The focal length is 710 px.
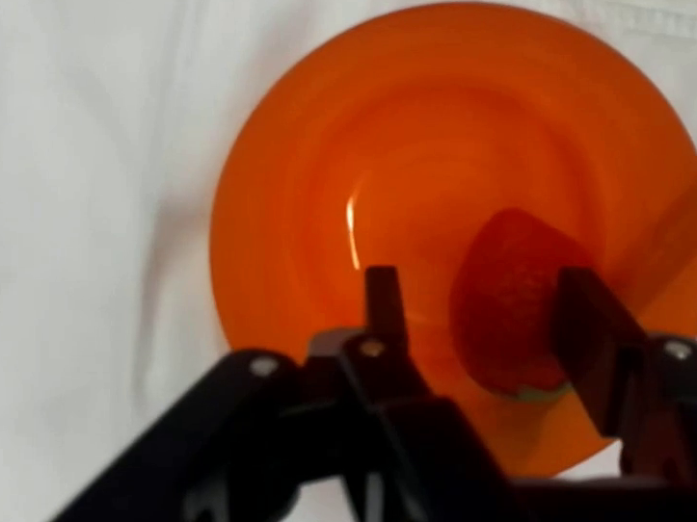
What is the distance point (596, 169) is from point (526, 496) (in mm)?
107

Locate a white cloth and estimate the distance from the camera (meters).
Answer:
[11, 182], 0.221 meters

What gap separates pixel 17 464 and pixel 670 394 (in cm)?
21.4

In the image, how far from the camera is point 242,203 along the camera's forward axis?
7.15 inches

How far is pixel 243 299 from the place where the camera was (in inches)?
7.24

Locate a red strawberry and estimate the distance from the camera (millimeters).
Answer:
(507,299), 178 millimeters

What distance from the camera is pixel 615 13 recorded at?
0.647 ft

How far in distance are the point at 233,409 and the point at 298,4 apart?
5.42 inches

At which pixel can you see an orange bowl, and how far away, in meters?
[436,136], 0.181 meters

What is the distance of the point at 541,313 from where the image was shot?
176mm

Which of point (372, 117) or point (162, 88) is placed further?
point (162, 88)

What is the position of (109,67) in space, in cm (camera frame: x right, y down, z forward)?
(-7.2, -5.8, 21.1)

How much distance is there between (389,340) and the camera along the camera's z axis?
128 millimetres

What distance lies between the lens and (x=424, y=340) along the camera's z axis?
7.36 inches

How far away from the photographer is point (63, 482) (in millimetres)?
242

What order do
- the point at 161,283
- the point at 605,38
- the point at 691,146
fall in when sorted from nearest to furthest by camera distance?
1. the point at 691,146
2. the point at 605,38
3. the point at 161,283

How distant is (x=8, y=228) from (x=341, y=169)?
4.49 inches

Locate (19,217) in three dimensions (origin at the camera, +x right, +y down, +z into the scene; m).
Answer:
(-0.103, -0.014, 0.223)

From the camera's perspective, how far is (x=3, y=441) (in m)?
0.241

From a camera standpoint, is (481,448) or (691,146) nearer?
(481,448)
